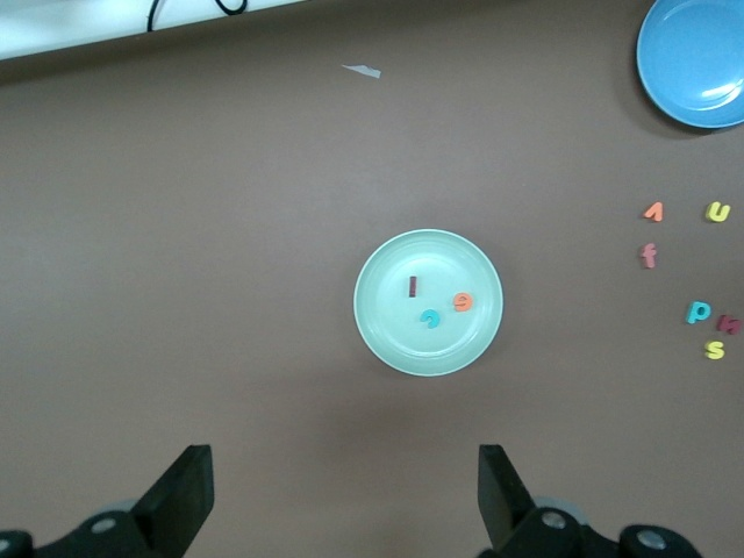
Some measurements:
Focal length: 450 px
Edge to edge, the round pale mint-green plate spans 19.9 centimeters.
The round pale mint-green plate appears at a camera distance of 61.6 centimeters.
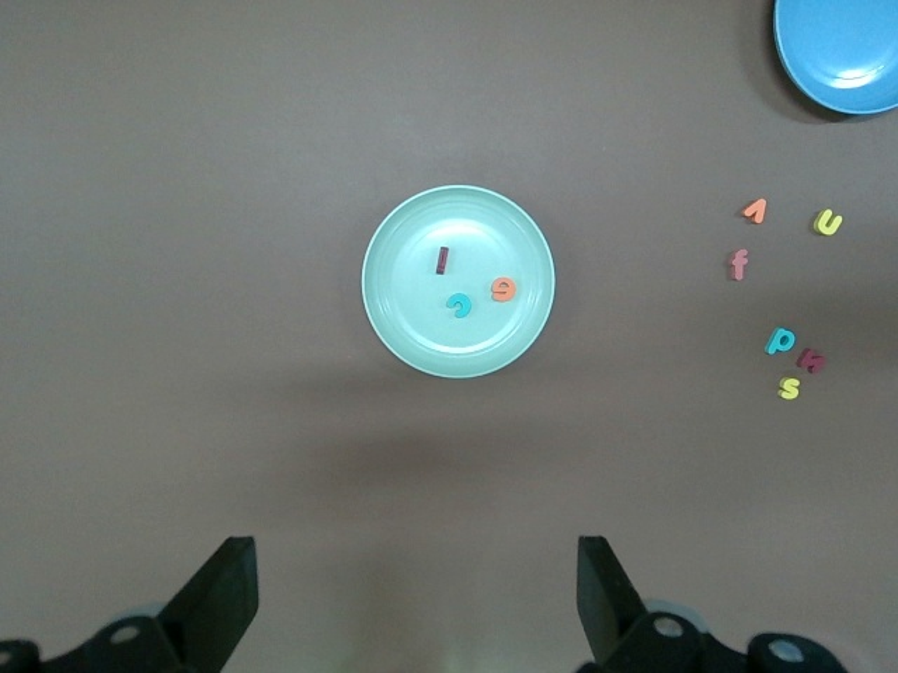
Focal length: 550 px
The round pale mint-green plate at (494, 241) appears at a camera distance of 57.0 centimeters.
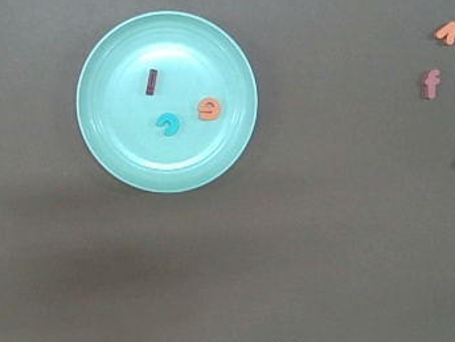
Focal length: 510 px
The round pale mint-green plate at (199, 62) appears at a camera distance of 57.1 centimeters.
